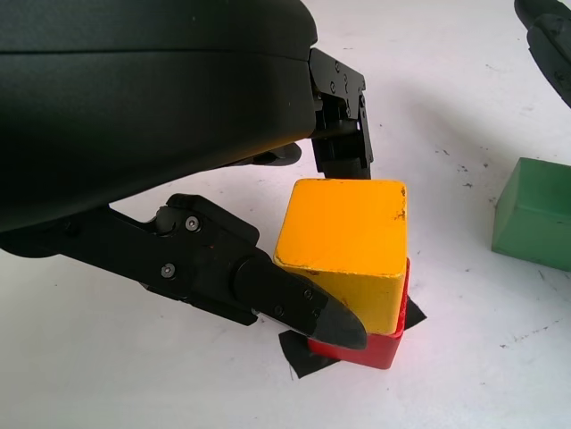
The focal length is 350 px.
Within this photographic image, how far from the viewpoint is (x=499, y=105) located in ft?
0.882

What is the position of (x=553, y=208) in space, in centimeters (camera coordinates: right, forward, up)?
(13.6, 17.5, 0.1)

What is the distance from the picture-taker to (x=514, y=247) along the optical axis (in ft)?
0.652

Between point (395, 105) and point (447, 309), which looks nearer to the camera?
point (447, 309)

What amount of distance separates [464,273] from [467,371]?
0.176 feet

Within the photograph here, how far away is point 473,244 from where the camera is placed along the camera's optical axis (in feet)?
0.694

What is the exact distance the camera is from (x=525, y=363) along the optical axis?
17.6cm

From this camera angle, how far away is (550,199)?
178 mm

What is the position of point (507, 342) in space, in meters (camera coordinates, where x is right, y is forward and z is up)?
(0.117, 0.181, -0.069)

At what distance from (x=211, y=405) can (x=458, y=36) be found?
13.86 inches

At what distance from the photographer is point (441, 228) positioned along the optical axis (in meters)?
0.219

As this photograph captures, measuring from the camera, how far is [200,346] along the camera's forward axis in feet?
0.634

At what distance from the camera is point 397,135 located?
0.852 ft

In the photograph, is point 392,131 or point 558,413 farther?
point 392,131

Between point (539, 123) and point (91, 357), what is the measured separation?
1.104ft

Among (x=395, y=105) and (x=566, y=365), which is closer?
(x=566, y=365)

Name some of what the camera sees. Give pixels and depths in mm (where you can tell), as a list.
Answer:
- red block (375,346): 162 mm
- yellow block (343,232)

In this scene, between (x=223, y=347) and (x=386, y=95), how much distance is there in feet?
0.732
